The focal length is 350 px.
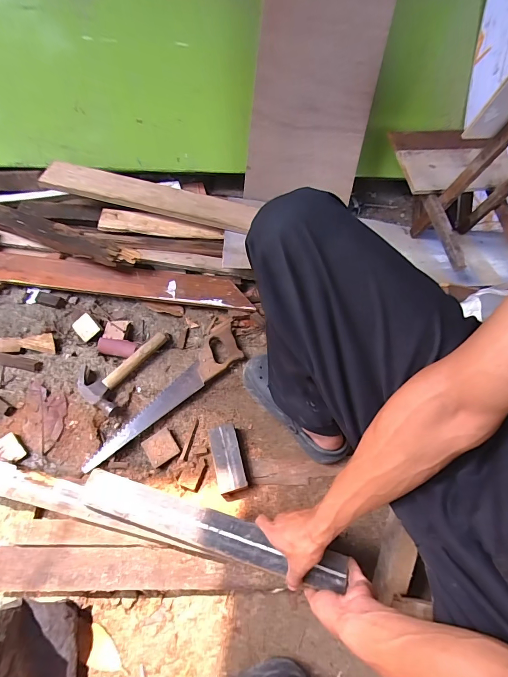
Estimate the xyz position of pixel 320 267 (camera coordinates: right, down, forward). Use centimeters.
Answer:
(7.0, -7.6, 37.2)

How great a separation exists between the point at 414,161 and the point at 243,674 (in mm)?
1267

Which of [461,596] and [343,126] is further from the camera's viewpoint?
[343,126]

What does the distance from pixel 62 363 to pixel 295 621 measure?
2.276 ft

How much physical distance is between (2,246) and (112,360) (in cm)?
44.2

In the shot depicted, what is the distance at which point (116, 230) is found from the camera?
0.900 m

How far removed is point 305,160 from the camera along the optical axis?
1036 mm

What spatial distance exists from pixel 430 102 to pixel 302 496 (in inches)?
57.46

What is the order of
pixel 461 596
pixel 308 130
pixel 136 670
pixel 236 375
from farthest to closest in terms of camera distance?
1. pixel 308 130
2. pixel 236 375
3. pixel 136 670
4. pixel 461 596

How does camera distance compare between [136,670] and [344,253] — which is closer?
[344,253]

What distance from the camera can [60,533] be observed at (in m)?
0.578

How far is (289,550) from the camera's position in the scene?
475 mm

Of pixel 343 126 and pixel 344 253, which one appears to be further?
pixel 343 126

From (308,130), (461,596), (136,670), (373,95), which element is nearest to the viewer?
(461,596)

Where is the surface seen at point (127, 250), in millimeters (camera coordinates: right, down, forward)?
(-306, -212, 842)

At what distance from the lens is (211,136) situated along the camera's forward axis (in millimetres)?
1204

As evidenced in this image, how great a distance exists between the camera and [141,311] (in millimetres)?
883

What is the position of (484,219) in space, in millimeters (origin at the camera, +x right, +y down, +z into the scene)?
(771, -397, 1172)

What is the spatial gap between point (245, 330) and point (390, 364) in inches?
20.33

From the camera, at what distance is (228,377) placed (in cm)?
81.1

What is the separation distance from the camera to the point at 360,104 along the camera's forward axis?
102.9 centimetres

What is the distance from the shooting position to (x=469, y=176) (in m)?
0.900

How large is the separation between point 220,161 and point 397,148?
2.099 feet
